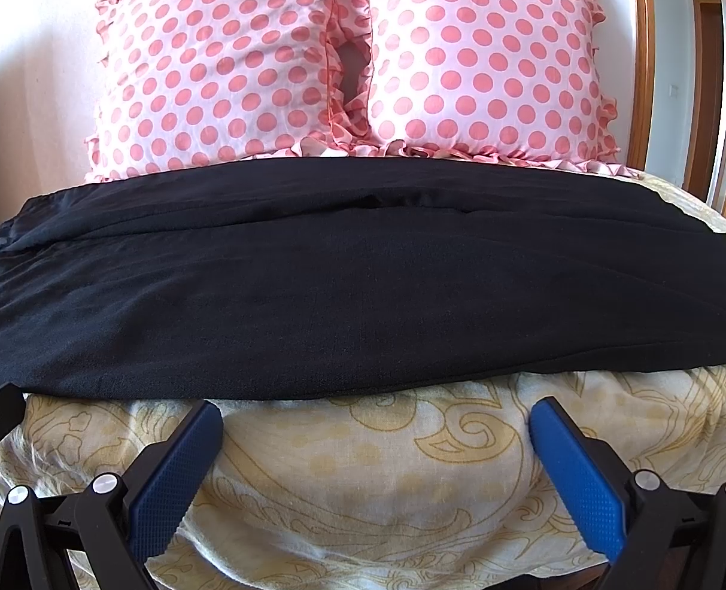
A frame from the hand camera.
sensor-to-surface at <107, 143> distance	466 millimetres
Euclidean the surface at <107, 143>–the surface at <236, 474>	616 millimetres
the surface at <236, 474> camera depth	96 millimetres
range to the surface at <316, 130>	485 millimetres
